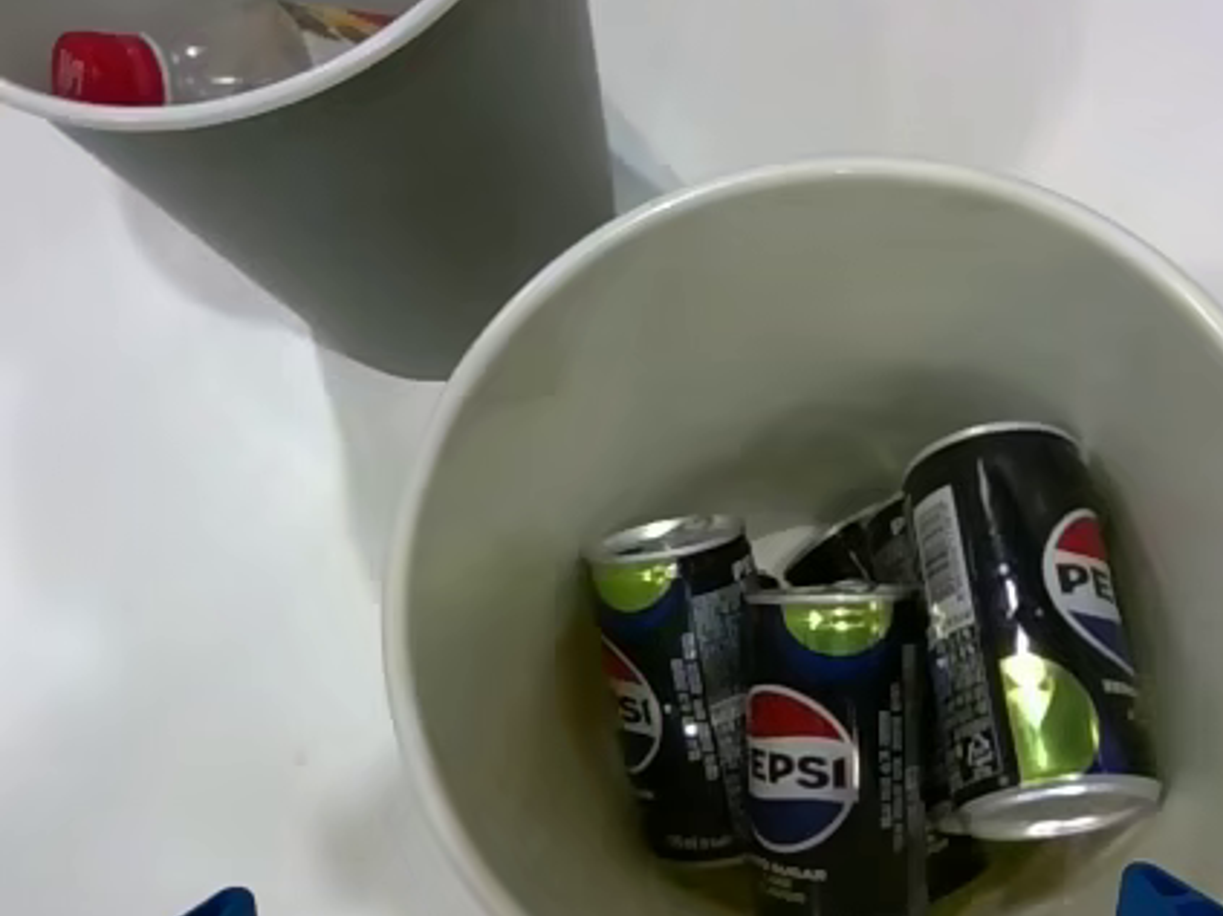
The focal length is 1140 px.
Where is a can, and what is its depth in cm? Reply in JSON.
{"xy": [1030, 631], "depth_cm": 28.9}
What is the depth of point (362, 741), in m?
0.48
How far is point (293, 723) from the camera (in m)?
0.48
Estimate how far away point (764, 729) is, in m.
0.33
